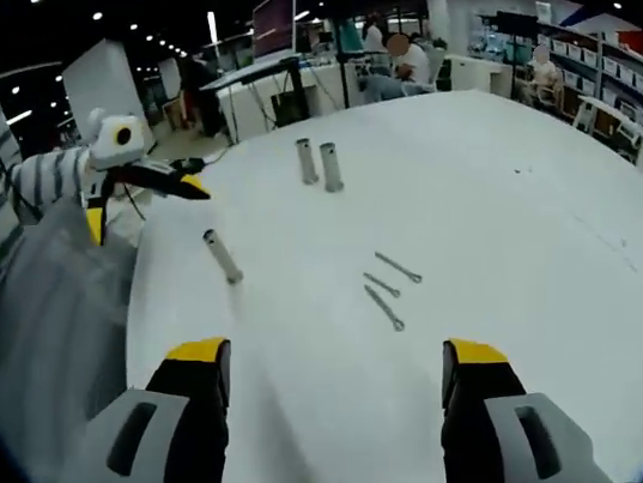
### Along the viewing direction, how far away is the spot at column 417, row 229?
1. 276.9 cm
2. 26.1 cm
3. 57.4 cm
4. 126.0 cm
2

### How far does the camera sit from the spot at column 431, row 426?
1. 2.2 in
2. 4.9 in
2

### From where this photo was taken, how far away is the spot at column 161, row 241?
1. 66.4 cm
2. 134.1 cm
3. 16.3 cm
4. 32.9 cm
4

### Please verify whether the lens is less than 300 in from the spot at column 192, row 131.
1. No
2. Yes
2

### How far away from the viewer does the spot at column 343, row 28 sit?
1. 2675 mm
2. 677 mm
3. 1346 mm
3

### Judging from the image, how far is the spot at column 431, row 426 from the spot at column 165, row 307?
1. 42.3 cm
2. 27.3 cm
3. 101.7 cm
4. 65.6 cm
2

